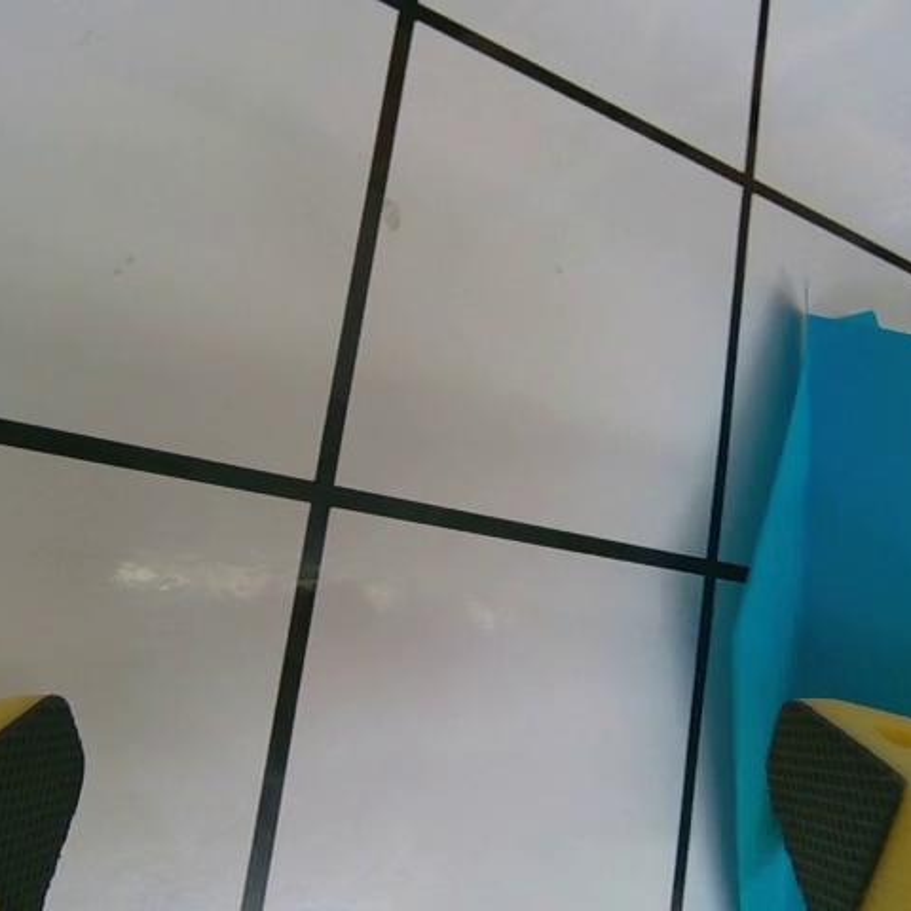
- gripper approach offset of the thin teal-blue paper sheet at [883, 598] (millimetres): 82
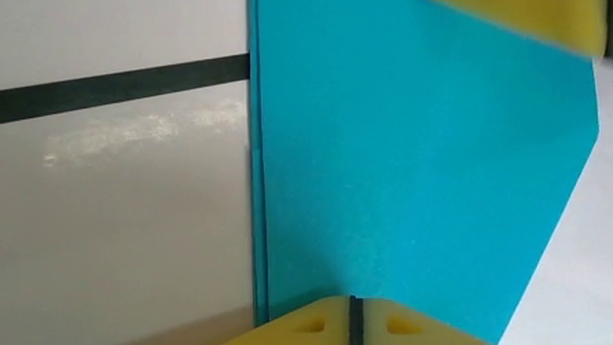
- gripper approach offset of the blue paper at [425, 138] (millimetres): 29
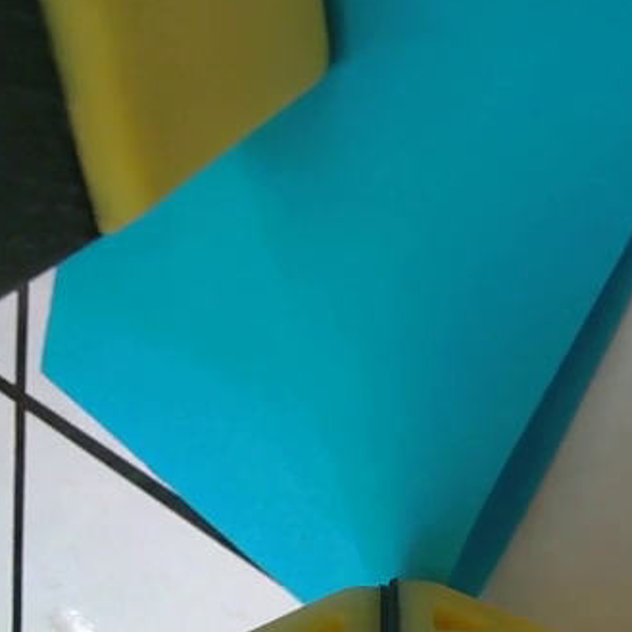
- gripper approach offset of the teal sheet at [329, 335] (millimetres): 28
